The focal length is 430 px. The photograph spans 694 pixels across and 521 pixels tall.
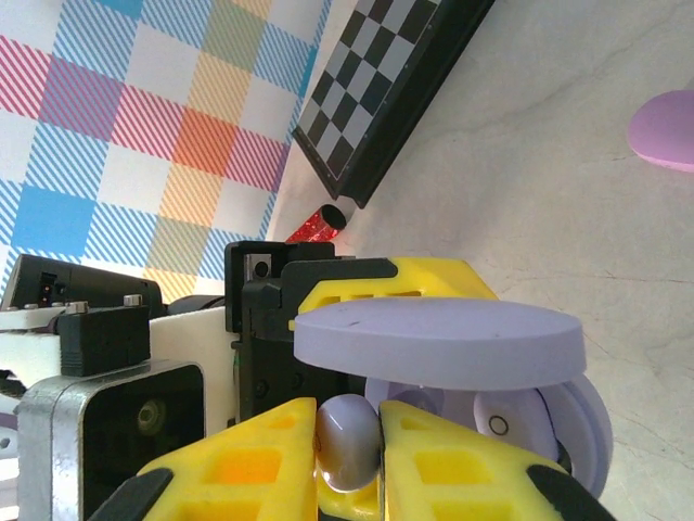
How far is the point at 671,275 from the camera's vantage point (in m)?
0.25

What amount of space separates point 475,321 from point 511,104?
339 mm

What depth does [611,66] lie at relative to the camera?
29.9 centimetres

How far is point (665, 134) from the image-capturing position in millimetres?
241

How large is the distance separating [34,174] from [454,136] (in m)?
0.55

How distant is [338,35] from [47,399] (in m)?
0.66

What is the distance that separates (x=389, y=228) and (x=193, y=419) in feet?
1.18

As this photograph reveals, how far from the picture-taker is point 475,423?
0.318 feet

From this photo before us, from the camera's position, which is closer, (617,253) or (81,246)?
(617,253)

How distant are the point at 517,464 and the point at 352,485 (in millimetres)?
32

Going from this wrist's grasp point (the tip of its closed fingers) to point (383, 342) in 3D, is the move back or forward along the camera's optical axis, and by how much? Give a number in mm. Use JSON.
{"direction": "back", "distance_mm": 19}

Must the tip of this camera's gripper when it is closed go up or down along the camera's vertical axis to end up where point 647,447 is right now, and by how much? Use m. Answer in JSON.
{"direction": "down", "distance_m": 0.072}

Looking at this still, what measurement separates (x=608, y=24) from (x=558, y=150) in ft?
0.31

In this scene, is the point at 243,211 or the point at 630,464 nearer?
the point at 630,464

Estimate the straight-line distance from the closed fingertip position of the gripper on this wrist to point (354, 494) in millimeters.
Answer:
45

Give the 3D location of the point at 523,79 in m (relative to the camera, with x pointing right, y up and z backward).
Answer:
(0.153, 0.153, -0.356)

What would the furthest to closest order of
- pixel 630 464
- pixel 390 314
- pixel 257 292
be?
pixel 630 464, pixel 257 292, pixel 390 314

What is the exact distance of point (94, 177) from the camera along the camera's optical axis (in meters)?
0.61

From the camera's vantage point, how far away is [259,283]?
0.469 feet

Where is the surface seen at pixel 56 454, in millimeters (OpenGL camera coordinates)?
(-64, -43, -95)

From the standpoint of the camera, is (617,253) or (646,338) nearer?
(646,338)

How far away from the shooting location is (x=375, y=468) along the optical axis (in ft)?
0.27

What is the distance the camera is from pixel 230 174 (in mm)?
717

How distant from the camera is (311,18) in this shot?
0.73 metres

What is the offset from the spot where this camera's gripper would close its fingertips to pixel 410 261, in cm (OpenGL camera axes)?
(1.7, 3.5, -2.5)

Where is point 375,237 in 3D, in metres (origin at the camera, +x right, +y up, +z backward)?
(0.038, 0.028, -0.478)

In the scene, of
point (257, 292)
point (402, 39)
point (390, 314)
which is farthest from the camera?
point (402, 39)
